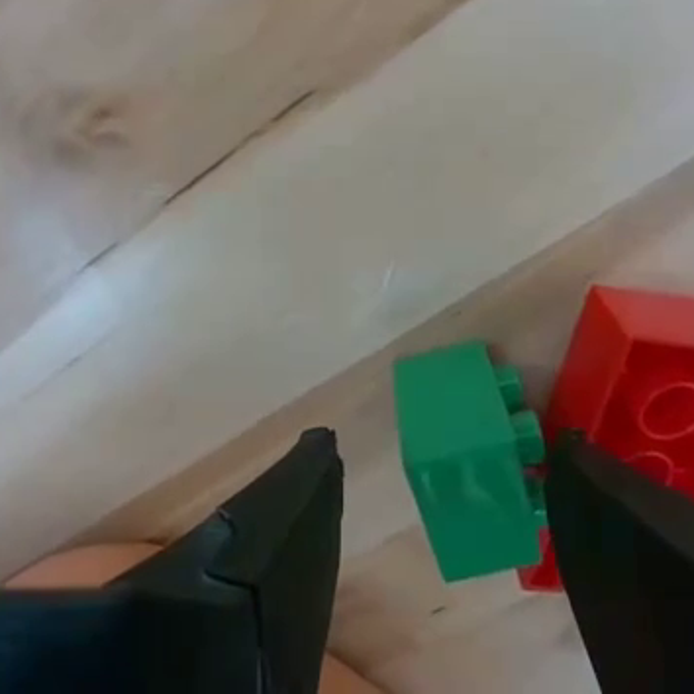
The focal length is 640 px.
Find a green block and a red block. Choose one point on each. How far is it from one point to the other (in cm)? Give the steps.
Green block: pixel (471, 438), depth: about 10.6 cm
Red block: pixel (677, 367), depth: about 10.9 cm
Offset across the image: about 3.8 cm
Depth offset = 10.9 - 10.6 = 0.3 cm
Straight-line distance = sqrt(offset across the image^2 + depth offset^2) = sqrt(3.8^2 + 0.3^2) = 3.8 cm
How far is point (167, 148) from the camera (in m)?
0.105
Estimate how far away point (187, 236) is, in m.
0.113
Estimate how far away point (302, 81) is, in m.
0.101
